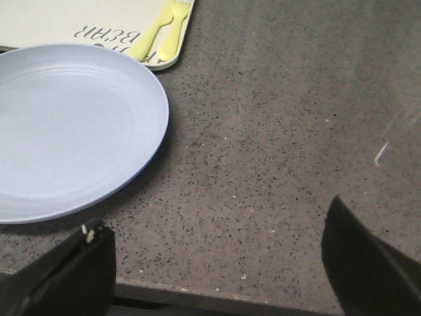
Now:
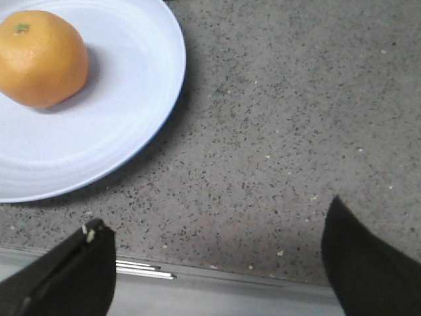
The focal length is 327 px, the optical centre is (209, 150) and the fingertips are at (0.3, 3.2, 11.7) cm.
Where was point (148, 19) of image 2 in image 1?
[138, 85]
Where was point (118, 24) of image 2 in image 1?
[113, 89]
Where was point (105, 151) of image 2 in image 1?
[93, 187]
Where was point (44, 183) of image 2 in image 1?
[35, 211]
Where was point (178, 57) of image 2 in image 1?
[163, 114]
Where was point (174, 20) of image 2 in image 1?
[160, 85]
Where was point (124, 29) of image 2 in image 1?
[117, 93]
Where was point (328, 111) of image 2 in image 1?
[283, 163]
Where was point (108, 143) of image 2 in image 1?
[96, 180]
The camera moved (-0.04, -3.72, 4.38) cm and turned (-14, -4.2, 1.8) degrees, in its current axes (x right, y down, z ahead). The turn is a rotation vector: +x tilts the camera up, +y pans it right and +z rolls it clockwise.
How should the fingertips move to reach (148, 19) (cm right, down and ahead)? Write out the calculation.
In image 1: (138, 85)
Lens distortion: small
With the camera's turn undone = (138, 85) rotated by (14, 4.2, -1.8) degrees = (155, 0)
Shift in y = 0 − 19 = -19 px
Pixels from centre = 0 − 150 = -150 px
Depth = (focal length × move down − pixels from centre × move ahead) / shift = (327 × (-3.72) − (-150) × 4.38) / (-19) = (-1216.44 − (-657)) / (-19) = -559.44 / (-19) = 29.4 cm
Right of the camera ≈ -5.5 cm
Down from the camera ≈ -11.6 cm
Offset = (right, down, depth) − fingertips = (-5.5, -11.6, 29.4) − (0.3, 3.2, 11.7) = (-5.8, -14.8, 17.7) cm
Between the fingers? no
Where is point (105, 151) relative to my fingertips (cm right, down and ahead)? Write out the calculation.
In image 1: (93, 187)
Lens distortion: small
With the camera's turn undone = (93, 187) rotated by (14, 4.2, -1.8) degrees = (119, 110)
Shift in y = 110 − 151 = -41 px
Pixels from centre = 110 − 150 = -40 px
Depth = (focal length × move down − pixels from centre × move ahead) / shift = (327 × (-3.72) − (-40) × 4.38) / (-41) = (-1216.44 − (-175.2)) / (-41) = -1041.24 / (-41) = 25.4 cm
Right of the camera = (x − centre x) × depth / focal length = (105 − 209) × 25.4 / 327 = -8.1 cm
Down from the camera = (y − centre y) × depth / focal length = (151 − 150) × 25.4 / 327 = 0.1 cm
Offset = (right, down, depth) − fingertips = (-8.1, 0.1, 25.4) − (0.3, 3.2, 11.7) = (-8.4, -3.1, 13.7) cm
Between the fingers? no
